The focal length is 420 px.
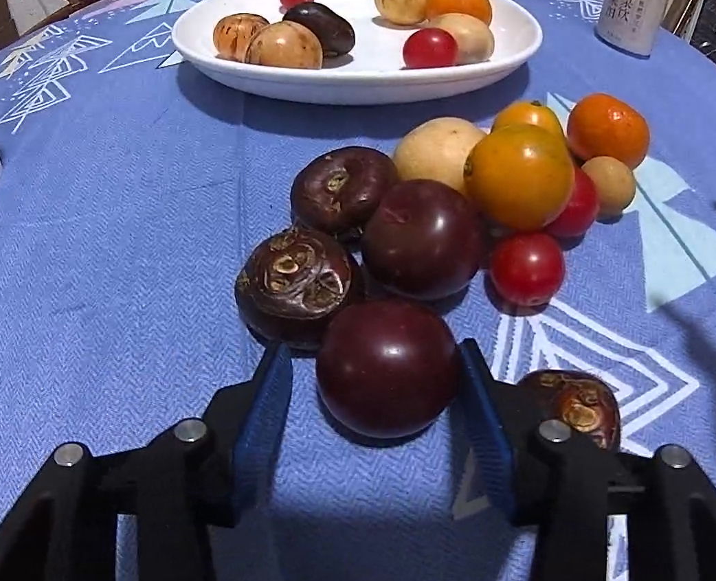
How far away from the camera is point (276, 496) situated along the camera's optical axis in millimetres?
110

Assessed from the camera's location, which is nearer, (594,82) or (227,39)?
(227,39)

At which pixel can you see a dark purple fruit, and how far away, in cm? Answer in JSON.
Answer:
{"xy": [388, 368], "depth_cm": 10.0}

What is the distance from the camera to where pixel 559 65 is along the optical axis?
0.268 m

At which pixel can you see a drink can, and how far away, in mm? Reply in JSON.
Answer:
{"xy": [632, 7], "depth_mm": 264}

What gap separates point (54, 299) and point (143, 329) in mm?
51

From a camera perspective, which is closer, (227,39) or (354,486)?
(354,486)

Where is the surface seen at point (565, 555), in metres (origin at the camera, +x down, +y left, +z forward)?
(0.041, -0.030, 0.049)

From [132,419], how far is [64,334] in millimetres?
50

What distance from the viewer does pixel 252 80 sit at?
0.596 ft

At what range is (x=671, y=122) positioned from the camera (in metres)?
0.231

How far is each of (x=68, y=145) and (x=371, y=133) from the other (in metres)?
0.189

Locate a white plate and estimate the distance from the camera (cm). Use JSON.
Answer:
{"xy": [357, 86], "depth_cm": 17.7}

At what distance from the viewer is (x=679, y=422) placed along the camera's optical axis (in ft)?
0.377

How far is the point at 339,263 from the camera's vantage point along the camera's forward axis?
0.130 m

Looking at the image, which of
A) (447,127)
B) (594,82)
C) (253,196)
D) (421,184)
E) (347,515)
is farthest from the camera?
(594,82)

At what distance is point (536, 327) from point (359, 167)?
3.48 inches

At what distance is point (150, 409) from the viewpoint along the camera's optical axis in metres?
0.123

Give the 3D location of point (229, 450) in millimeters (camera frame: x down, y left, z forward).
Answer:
(32, 25, 77)

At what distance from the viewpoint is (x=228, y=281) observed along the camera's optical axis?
153 mm
